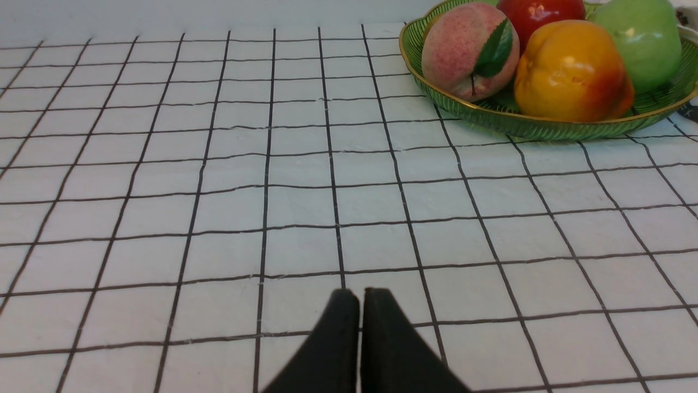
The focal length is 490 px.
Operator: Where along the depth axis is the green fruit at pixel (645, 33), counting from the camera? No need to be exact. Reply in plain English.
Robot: The camera is 37 centimetres from the green fruit at pixel (645, 33).
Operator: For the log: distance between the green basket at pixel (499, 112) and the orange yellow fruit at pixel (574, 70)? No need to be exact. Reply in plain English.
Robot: About 6 centimetres, straight-line.
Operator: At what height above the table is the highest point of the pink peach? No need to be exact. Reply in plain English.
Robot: It reaches 8 centimetres.
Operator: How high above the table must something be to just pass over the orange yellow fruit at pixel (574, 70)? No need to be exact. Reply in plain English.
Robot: It reaches 8 centimetres.
